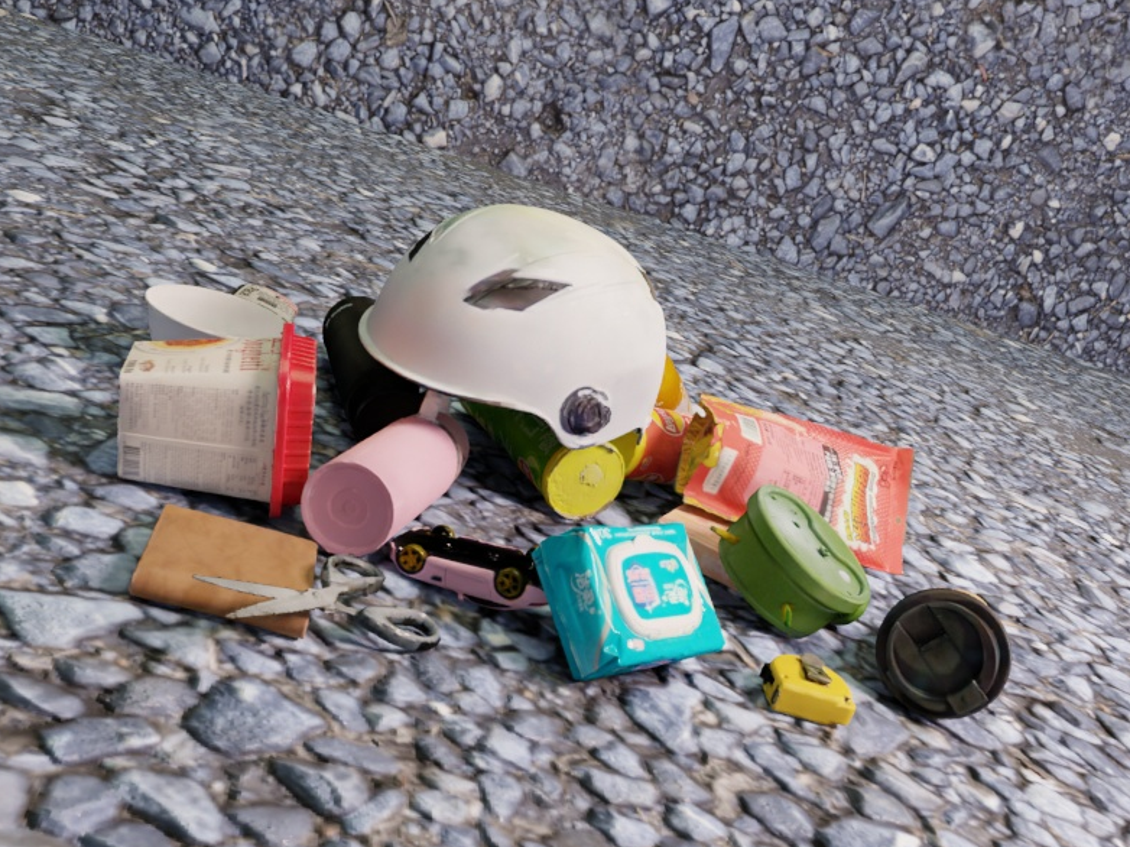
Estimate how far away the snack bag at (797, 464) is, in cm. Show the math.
Edge pixels: (680, 452), (906, 512)
Physical size parallel to the image plane ≈ 20.1 cm
Size in the image = √((906 − 680)² + (512 − 452)²) = 234 px
Focal length ≈ 1330 px
Distance = focal length × physical size ÷ size in the image = 1330 × 20.1 ÷ 234 = 114.2 cm
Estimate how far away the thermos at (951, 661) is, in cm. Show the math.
Edge pixels: (875, 653), (1010, 653)
Physical size parallel to the image plane ≈ 10.0 cm
Size in the image = 1010 − 875 = 135 px
Distance = focal length × physical size ÷ size in the image = 1330 × 10.0 ÷ 135 = 98.5 cm
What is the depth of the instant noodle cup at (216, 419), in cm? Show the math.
Edge pixels: (116, 423), (313, 423)
Physical size parallel to the image plane ≈ 13.3 cm
Size in the image = 313 − 116 = 197 px
Distance = focal length × physical size ÷ size in the image = 1330 × 13.3 ÷ 197 = 89.8 cm
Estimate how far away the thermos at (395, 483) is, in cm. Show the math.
Edge pixels: (309, 536), (463, 427)
Physical size parallel to the image plane ≈ 13.4 cm
Size in the image = √((463 − 309)² + (536 − 427)²) = 189 px
Distance = focal length × physical size ÷ size in the image = 1330 × 13.4 ÷ 189 = 94.3 cm
